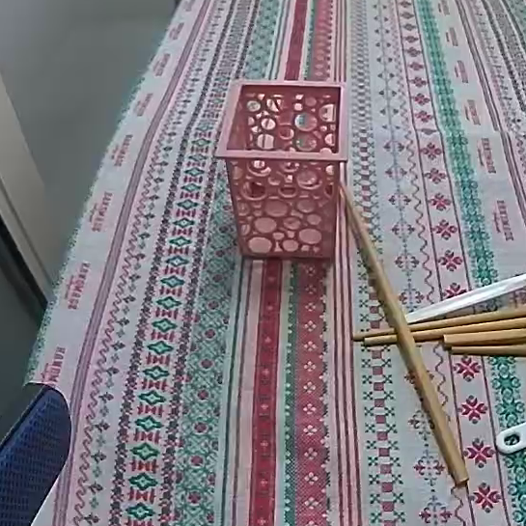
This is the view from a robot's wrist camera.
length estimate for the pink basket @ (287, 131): 12.0 cm
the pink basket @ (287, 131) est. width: 6.8 cm
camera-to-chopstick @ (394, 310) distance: 37.6 cm
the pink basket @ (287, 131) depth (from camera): 41.5 cm
